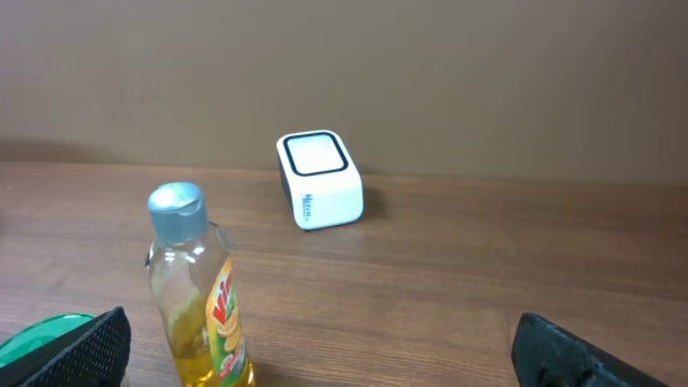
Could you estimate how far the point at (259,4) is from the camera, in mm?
542

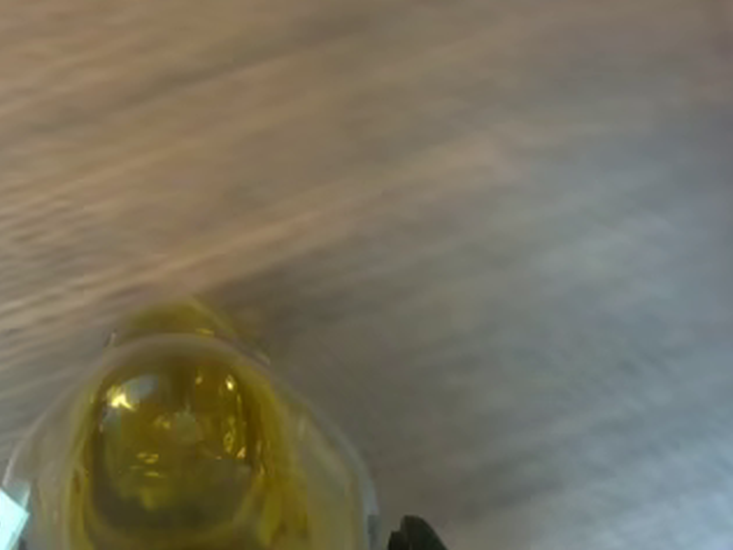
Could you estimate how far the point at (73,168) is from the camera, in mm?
192

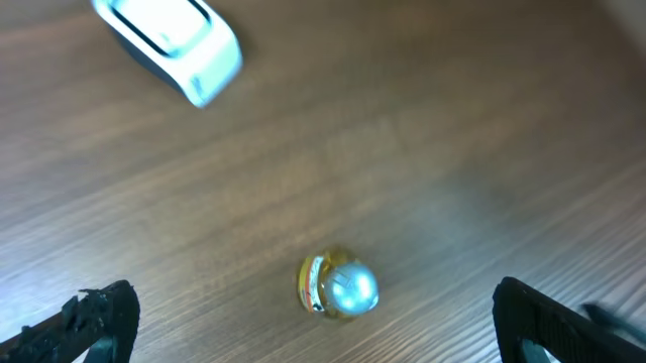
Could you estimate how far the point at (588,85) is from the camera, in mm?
500

